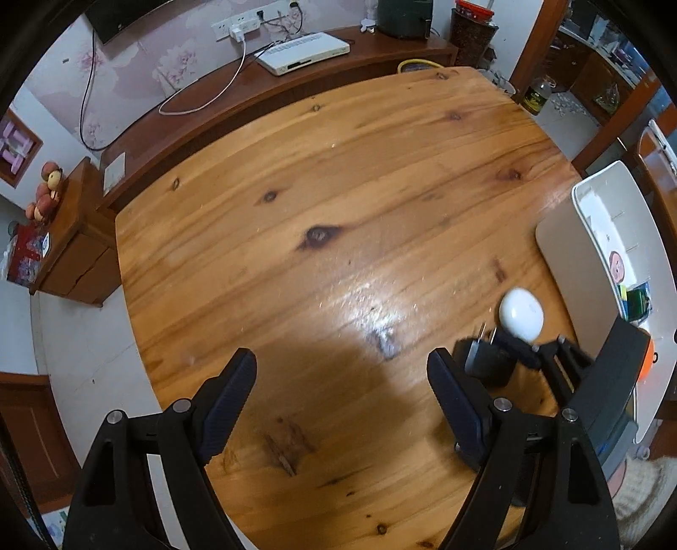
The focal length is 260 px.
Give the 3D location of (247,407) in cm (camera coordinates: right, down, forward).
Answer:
(-8.2, 11.0, 20.1)

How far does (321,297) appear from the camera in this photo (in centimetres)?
22.2

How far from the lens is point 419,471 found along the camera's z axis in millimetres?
182

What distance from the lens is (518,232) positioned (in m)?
0.23

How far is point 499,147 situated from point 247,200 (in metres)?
0.32

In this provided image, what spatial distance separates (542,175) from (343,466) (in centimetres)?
41.8

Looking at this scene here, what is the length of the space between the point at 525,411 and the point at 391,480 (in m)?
0.15

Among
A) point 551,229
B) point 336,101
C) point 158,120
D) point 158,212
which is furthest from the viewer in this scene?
point 158,120

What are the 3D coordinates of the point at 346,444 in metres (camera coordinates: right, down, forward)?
(0.006, 0.138, 0.192)

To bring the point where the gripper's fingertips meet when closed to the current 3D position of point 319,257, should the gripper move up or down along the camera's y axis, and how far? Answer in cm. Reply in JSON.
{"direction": "up", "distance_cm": 5.8}

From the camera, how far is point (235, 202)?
0.25m

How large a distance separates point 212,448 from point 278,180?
0.25 meters

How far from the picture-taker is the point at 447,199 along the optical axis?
0.795 ft

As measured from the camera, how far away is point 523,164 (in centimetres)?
25.6

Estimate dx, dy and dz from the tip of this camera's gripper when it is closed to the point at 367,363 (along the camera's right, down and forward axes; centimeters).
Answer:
(2.4, 3.2, 7.8)

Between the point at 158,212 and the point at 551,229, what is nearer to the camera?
the point at 551,229

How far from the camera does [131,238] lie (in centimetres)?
24.4

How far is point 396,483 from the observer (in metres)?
0.18

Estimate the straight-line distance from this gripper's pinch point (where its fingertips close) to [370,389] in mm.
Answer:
94

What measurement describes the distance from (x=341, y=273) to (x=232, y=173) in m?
0.17

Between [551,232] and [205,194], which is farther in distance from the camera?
[205,194]

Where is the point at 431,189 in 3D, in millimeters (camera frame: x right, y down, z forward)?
(96, -97, 246)

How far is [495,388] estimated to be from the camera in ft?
0.65

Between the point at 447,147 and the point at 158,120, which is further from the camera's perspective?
the point at 158,120

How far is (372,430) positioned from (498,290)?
0.17 m

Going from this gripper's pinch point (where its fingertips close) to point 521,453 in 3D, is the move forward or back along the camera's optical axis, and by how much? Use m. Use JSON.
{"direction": "back", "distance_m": 0.083}

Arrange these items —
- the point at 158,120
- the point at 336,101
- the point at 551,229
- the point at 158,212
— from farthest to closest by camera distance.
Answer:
the point at 158,120
the point at 336,101
the point at 158,212
the point at 551,229
